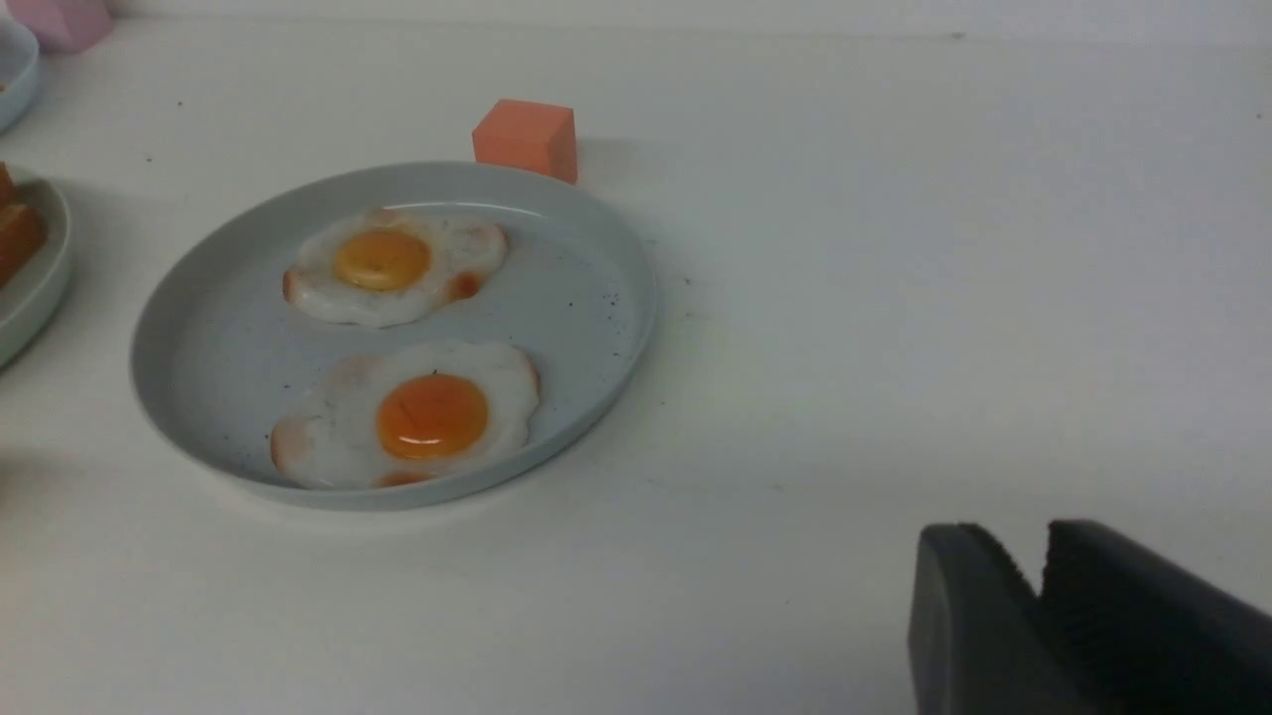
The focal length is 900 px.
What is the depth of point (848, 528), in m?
0.282
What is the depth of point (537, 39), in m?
0.543
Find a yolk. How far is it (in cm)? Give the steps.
Position in the image: (430, 418)
Edges: (377, 424), (487, 407)
Apparent size = √((487 - 377)² + (424 - 407)²) = 111 px
Physical size ≈ 3.6 cm
Depth = focal length × physical size / apparent size = 900 × 3.6 / 111 = 29.2 cm
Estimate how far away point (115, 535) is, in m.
0.282
